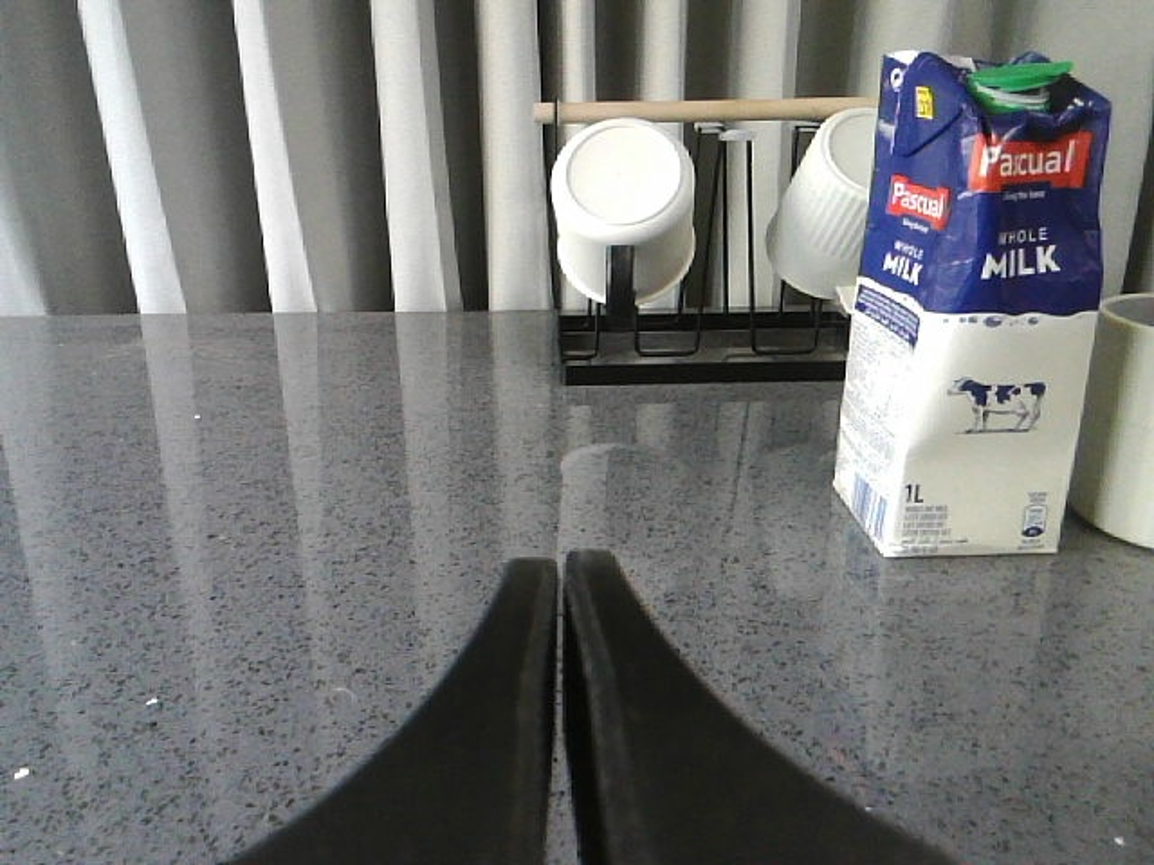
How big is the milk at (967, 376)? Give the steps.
Real span ≈ 19.2 cm
Endpoints: (946, 553), (1006, 63)
Span in the image = sqrt((1006 - 946)^2 + (553 - 63)^2) = 494 px
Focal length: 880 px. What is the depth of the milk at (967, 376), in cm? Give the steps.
Distance = focal length * real span / span in the image = 880 * 19.2 / 494 = 34.2 cm
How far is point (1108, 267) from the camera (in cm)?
76.7
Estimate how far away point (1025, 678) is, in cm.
30.1
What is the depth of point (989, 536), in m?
0.368
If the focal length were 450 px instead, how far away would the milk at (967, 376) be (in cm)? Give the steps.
Distance = focal length * real span / span in the image = 450 * 19.2 / 494 = 17.5 cm
